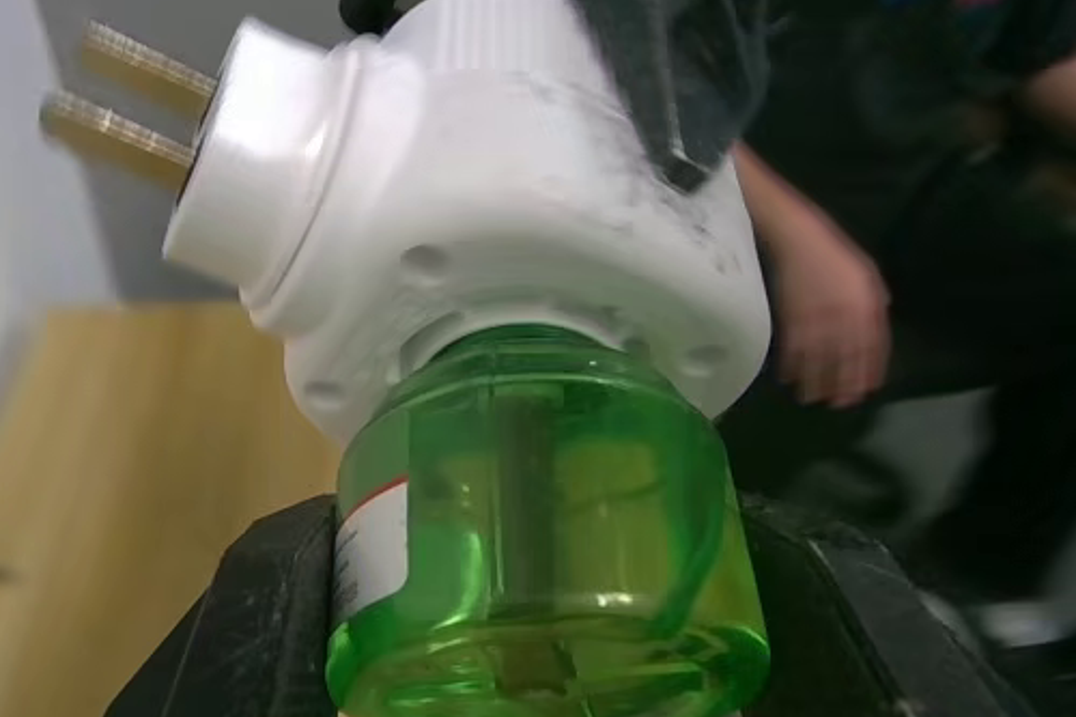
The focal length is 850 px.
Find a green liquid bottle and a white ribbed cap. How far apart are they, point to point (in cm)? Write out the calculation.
Green liquid bottle: pixel (549, 593), depth ≈ 6.4 cm
White ribbed cap: pixel (267, 134), depth ≈ 8.1 cm
Offset across the image ≈ 4.8 cm
Depth offset = 8.1 - 6.4 = 1.7 cm
Total distance = sqrt(offset across the image^2 + depth offset^2) = sqrt(4.8^2 + 1.7^2) = 5.1 cm
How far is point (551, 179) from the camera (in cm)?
8.0
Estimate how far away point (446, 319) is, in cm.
8.7
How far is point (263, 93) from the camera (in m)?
0.082
